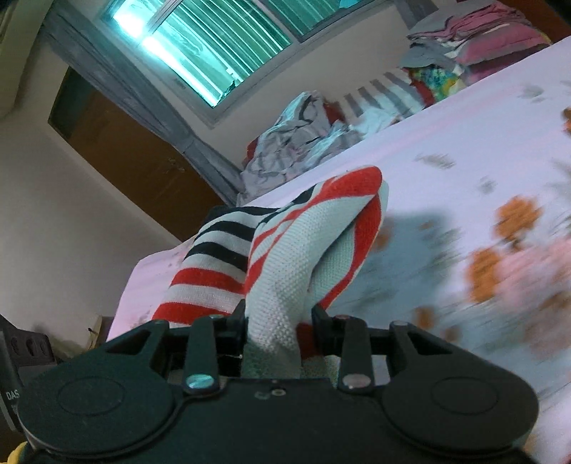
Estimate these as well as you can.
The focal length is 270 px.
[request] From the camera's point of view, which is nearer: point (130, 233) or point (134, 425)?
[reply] point (134, 425)
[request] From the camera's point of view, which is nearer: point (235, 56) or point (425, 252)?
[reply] point (425, 252)
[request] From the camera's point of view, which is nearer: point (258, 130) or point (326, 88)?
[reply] point (326, 88)
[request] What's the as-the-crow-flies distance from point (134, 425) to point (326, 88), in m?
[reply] 1.80 metres
